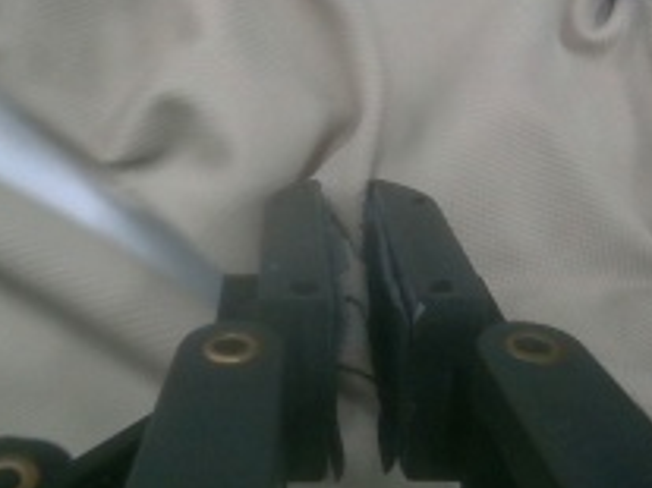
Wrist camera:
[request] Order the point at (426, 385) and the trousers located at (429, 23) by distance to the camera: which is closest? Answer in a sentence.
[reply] Between the point at (426, 385) and the trousers located at (429, 23), the one closer to the camera is the point at (426, 385).
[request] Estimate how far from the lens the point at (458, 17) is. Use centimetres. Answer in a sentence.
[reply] In this image, the depth of the point at (458, 17) is roughly 15.0 centimetres.
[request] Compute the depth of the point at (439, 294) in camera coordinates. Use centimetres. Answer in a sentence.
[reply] The point at (439, 294) appears at a camera distance of 7.6 centimetres.
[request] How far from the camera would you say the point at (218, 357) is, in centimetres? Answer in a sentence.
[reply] The distance from the camera to the point at (218, 357) is 6.6 centimetres.
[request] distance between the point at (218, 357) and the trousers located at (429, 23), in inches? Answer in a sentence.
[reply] The straight-line distance between the point at (218, 357) and the trousers located at (429, 23) is 4.2 inches.
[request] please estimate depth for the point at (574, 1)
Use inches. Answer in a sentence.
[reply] The camera is separated from the point at (574, 1) by 6.2 inches.
